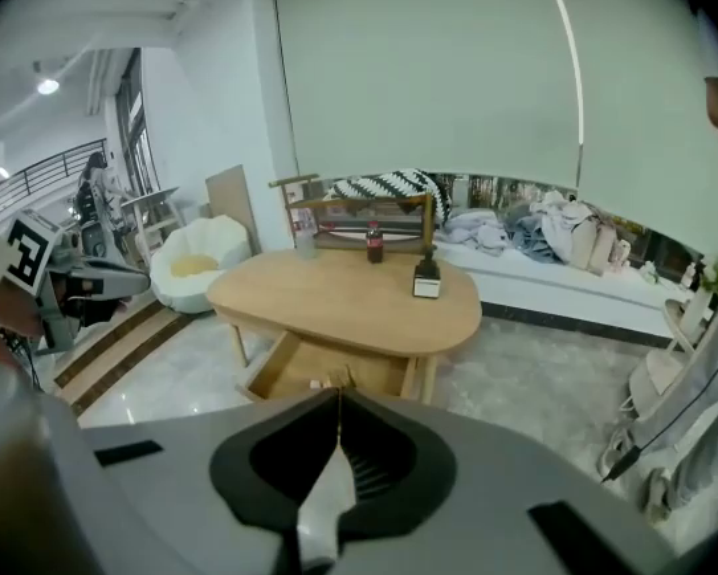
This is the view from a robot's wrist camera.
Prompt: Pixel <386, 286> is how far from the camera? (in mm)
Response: 605 millimeters

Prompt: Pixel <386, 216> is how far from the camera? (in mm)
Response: 1112 millimeters

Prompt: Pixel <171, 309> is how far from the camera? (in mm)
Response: 1220 millimeters

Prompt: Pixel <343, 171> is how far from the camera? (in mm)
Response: 1210 millimeters

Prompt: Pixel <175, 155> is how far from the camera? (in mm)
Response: 1499 millimeters

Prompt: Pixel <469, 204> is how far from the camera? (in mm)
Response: 1146 millimeters

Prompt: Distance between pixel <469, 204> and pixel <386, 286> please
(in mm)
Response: 973 millimeters

